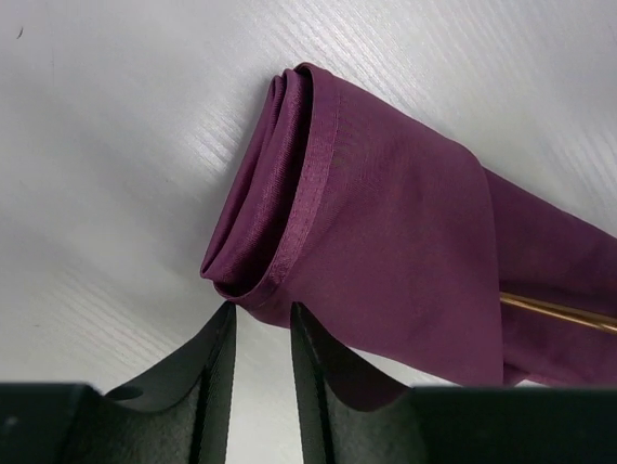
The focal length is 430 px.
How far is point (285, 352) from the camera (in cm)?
18.9
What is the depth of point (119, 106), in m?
0.145
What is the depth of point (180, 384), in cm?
8.0
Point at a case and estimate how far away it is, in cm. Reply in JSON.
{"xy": [390, 216], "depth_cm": 15.7}
